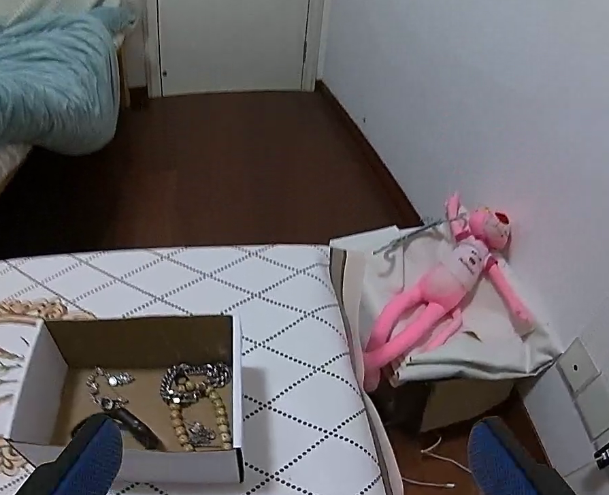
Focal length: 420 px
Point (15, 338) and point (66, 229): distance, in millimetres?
It comes to 970mm.
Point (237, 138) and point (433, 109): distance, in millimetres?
It comes to 931mm.
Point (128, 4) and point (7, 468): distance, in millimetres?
It comes to 2059mm.
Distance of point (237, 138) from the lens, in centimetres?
Close to 176.0cm.
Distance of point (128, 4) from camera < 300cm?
Yes.
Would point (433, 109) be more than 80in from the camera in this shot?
No.
